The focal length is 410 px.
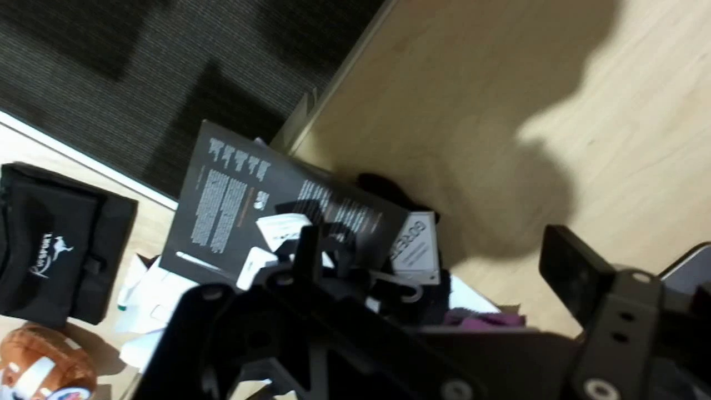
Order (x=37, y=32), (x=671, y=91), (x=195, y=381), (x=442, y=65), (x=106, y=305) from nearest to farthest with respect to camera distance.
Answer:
1. (x=195, y=381)
2. (x=442, y=65)
3. (x=671, y=91)
4. (x=106, y=305)
5. (x=37, y=32)

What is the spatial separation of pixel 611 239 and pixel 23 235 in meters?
0.515

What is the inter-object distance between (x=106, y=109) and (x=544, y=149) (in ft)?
3.496

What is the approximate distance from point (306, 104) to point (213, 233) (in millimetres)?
648

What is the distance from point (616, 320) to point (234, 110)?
1.064m

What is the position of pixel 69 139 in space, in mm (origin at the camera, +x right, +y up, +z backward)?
(-744, 158, -1051)

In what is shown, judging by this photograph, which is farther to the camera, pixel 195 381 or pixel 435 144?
pixel 435 144

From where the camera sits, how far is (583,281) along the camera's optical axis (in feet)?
0.434

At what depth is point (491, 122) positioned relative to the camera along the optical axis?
0.292m

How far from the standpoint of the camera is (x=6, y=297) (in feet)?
1.273

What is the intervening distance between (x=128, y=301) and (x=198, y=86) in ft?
2.400

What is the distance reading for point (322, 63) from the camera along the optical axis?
3.336 feet

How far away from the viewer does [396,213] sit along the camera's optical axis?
296 mm

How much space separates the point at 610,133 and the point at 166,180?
1097mm

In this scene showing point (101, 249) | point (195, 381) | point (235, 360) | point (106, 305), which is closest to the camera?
point (195, 381)

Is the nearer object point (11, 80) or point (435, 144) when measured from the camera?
point (435, 144)

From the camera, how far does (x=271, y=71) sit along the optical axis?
101.3cm

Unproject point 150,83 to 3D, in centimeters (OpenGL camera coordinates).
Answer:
(-50.7, 28.9, -99.8)

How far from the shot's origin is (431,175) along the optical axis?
1.018ft

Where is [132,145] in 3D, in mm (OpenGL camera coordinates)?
(-593, 145, -1073)

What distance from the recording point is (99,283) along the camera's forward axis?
1.338ft

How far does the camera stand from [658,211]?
346 millimetres

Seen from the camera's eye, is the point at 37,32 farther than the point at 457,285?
Yes
